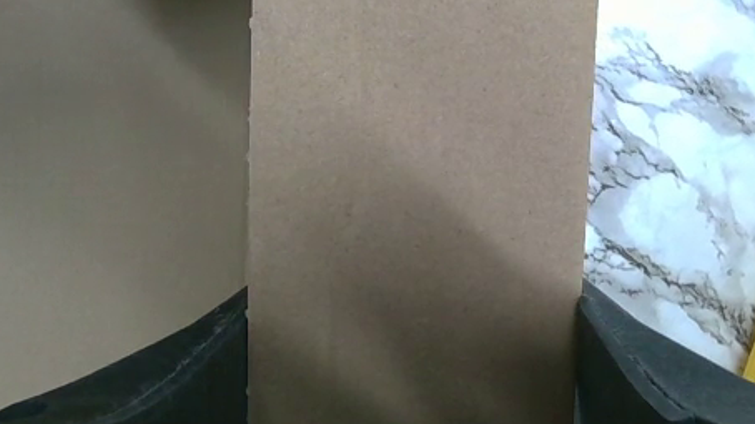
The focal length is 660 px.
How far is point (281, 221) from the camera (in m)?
0.11
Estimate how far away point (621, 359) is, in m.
0.09
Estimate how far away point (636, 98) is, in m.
0.32
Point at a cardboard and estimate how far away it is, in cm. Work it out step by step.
Position in the image: (424, 14)
Edge pixels: (250, 191), (584, 200)
Apparent span = √((584 − 250)² + (200 − 191)²) = 334 px
Actual span ≈ 5.8 cm
Distance = focal length × actual span ÷ apparent span = 660 × 5.8 ÷ 334 = 11.5 cm
